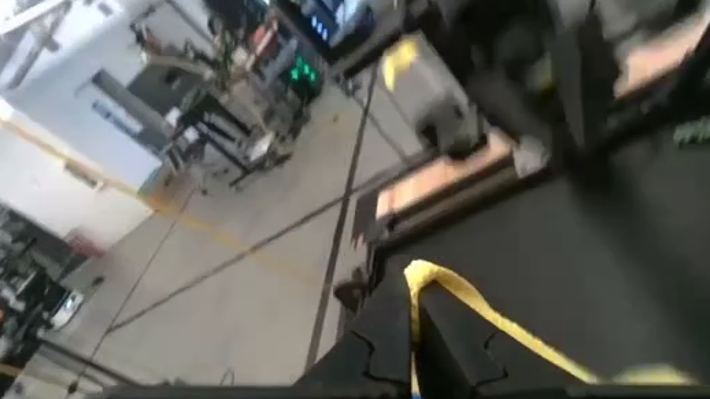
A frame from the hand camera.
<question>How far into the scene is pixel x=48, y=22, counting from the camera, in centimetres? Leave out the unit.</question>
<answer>466</answer>
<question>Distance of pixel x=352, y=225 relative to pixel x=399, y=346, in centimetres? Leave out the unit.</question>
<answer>279</answer>
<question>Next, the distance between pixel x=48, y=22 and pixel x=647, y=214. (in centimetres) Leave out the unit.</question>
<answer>571</answer>
